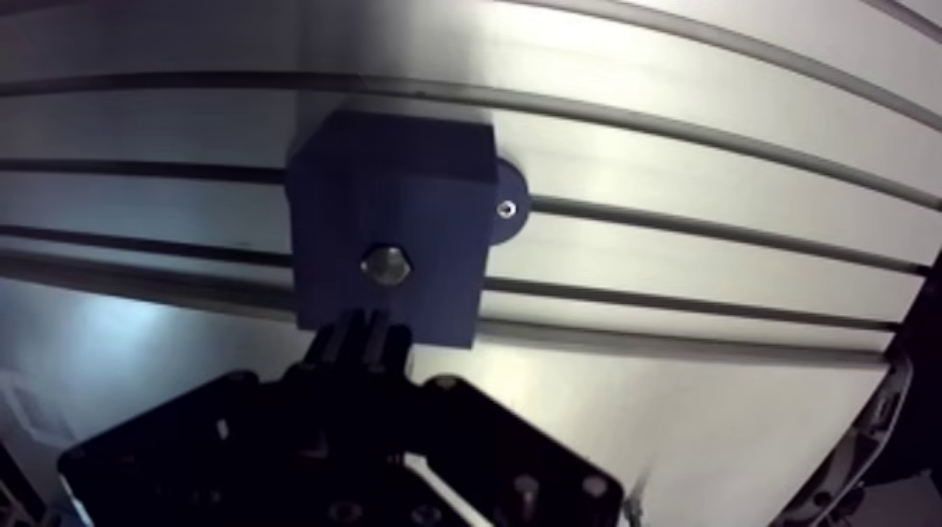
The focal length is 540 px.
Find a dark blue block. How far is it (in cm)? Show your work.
Pixel: (390, 184)
Edge pixels: (292, 217), (489, 237)
Apparent size = √((489 - 292)² + (237 - 217)²) = 198 px
True size ≈ 7.2 cm
Depth = focal length · true size / apparent size = 540 · 7.2 / 198 = 19.6 cm
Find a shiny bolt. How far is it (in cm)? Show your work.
Pixel: (384, 265)
Edge pixels: (372, 250), (402, 280)
Apparent size = √((402 - 372)² + (280 - 250)²) = 42 px
True size ≈ 1.6 cm
Depth = focal length · true size / apparent size = 540 · 1.6 / 42 = 20.6 cm
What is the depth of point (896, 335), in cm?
31.3
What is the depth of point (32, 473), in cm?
42.0
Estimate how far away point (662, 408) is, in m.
0.325
